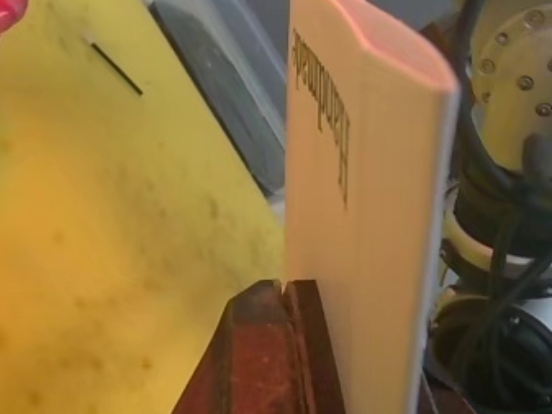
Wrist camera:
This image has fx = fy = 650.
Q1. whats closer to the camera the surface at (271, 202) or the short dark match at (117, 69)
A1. The short dark match at (117, 69).

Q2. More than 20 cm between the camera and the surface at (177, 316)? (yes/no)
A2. Yes.

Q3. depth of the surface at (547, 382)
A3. Approximately 27.2 cm.

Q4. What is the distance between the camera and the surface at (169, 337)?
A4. Approximately 26.7 cm.

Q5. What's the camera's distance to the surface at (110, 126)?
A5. Approximately 32.1 cm.

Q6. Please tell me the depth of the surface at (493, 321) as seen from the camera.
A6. Approximately 26.9 cm.

